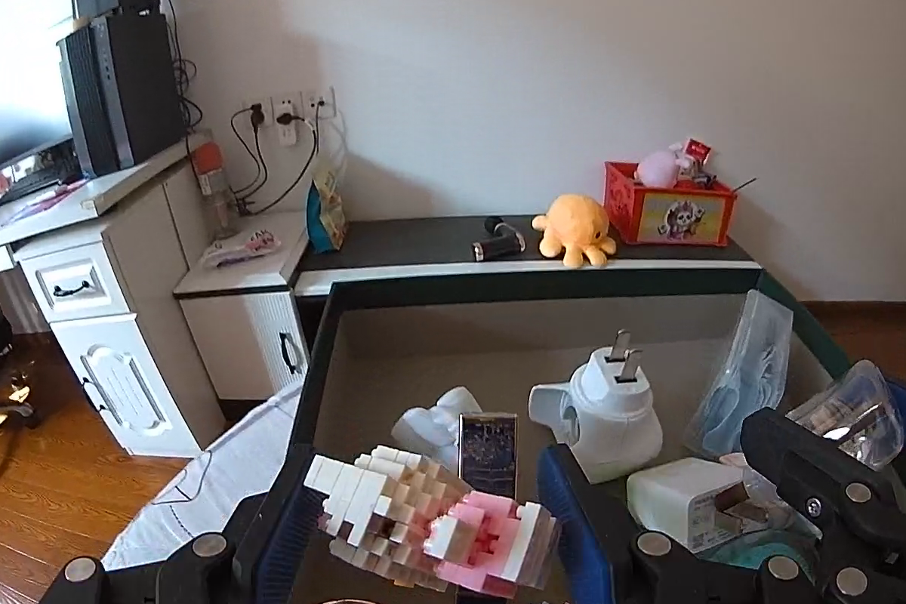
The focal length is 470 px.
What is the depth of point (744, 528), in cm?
13.5
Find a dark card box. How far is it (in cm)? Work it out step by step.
Position in the image: (489, 453)
Endpoints: (459, 455), (517, 455)
Size in pixels = 517 - 459 = 58 px
True size ≈ 2.0 cm
Distance = focal length · true size / size in pixels = 470 · 2.0 / 58 = 16.2 cm
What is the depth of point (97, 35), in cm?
64.3
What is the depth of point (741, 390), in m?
0.172
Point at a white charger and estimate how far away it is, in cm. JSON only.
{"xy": [687, 498], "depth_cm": 13.9}
